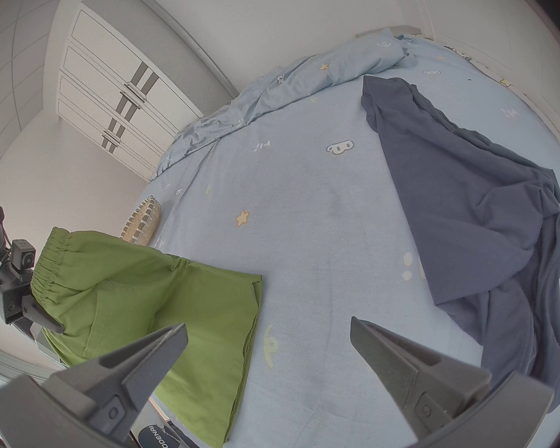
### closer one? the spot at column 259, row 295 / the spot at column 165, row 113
The spot at column 259, row 295.

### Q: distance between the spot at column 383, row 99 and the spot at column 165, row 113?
160.7cm.

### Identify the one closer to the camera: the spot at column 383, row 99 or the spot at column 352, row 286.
The spot at column 352, row 286.

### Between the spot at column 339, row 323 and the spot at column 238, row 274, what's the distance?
17.1cm.

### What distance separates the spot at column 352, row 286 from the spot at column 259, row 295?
12.7cm.

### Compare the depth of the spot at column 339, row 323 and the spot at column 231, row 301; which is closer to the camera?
The spot at column 339, row 323.

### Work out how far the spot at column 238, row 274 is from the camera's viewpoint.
27.6cm.

